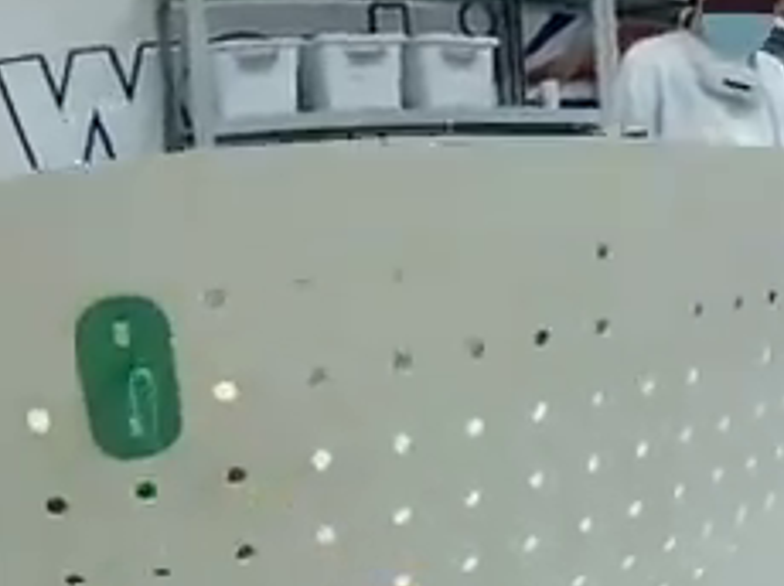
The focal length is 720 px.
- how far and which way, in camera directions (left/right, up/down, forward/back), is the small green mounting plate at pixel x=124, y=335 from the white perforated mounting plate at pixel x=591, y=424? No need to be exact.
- Left by 15 centimeters, up by 3 centimeters, back by 6 centimeters.
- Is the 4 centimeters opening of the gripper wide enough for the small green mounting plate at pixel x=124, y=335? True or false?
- True.
